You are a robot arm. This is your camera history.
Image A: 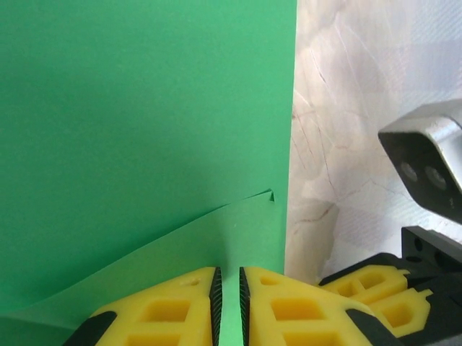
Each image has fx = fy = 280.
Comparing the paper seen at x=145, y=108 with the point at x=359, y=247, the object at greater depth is the point at x=359, y=247.
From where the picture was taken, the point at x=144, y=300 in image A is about 7 cm away.
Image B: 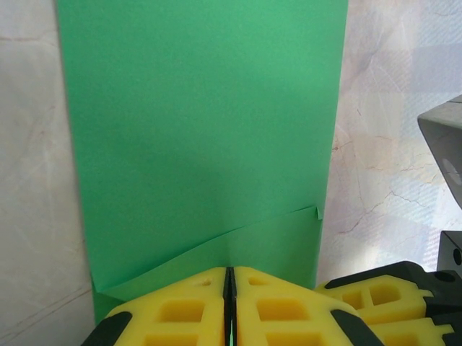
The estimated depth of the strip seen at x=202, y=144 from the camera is 8 cm.
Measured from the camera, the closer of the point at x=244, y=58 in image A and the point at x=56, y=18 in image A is the point at x=56, y=18 in image A.
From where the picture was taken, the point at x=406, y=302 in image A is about 10 cm away.
